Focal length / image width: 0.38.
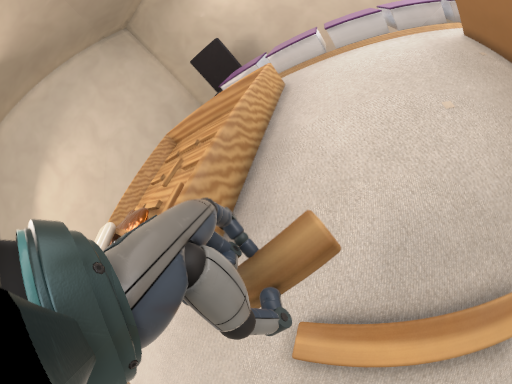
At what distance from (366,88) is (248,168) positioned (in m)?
0.402

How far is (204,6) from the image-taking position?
156.2cm

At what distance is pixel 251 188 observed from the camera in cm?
45.7

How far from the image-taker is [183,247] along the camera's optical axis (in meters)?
0.075

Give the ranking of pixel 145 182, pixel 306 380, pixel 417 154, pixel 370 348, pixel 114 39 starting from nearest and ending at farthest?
1. pixel 370 348
2. pixel 306 380
3. pixel 417 154
4. pixel 145 182
5. pixel 114 39

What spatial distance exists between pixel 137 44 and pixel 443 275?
3.753m

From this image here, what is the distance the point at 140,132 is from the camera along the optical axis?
7.088 feet

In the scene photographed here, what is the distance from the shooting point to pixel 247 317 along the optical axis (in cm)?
8.6

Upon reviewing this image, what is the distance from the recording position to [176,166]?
90.2 cm

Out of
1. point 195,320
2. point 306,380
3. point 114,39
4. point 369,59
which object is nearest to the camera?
point 306,380

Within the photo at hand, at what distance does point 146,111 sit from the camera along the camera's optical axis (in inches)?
87.94

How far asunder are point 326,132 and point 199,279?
426 mm

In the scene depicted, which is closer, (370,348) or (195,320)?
(370,348)

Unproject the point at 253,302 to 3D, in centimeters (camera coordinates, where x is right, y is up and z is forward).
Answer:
(-0.2, -9.1, 14.1)

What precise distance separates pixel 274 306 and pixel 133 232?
0.329ft

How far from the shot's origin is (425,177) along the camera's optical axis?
0.691ft

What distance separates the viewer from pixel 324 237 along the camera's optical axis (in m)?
0.130

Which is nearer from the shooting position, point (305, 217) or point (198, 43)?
point (305, 217)

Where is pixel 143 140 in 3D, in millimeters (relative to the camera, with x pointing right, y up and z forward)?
(-1482, 678, 2192)

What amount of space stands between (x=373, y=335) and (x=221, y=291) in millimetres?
177

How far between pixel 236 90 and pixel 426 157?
0.866 metres

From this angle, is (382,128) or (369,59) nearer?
(382,128)

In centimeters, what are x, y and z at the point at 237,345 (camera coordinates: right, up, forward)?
(-2.9, -23.8, 23.3)
